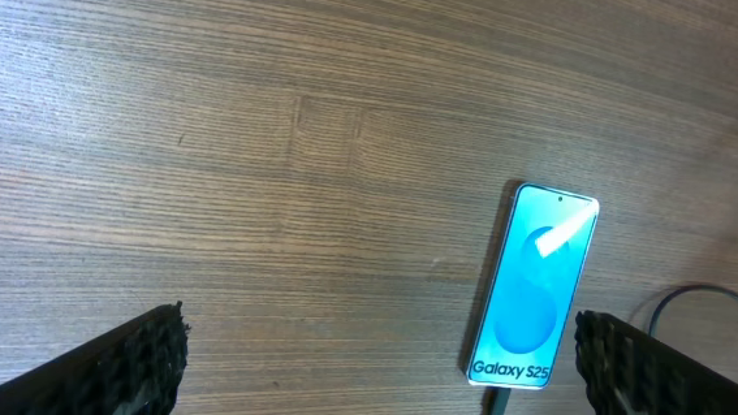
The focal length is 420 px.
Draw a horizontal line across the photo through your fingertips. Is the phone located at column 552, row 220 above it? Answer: Yes.
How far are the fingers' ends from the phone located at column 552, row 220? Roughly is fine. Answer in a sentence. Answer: The gap between the jaw tips and the phone located at column 552, row 220 is about 0.23 metres.
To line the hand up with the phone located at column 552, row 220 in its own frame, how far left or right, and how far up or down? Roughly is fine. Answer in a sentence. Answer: The in-plane displacement from the gripper axis to the phone located at column 552, row 220 amounts to 0.11 metres right and 0.08 metres down.
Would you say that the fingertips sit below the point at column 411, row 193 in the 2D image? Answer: Yes.
